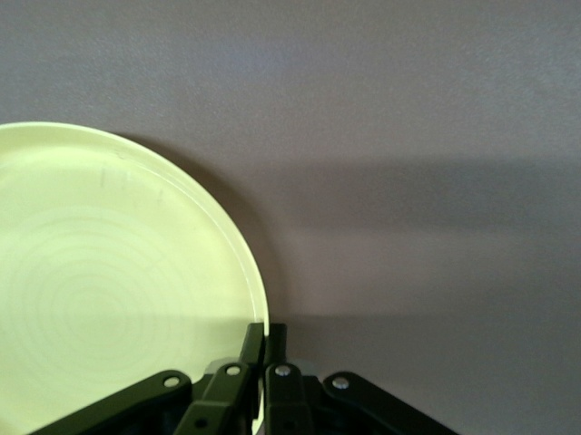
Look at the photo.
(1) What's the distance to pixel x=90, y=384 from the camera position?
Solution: 6.7 inches
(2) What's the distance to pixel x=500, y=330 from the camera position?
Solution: 6.4 inches
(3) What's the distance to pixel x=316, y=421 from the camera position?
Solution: 4.1 inches
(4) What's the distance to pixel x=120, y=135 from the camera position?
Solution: 6.0 inches
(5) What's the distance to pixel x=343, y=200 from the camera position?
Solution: 6.0 inches
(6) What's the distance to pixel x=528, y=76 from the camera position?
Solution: 5.5 inches
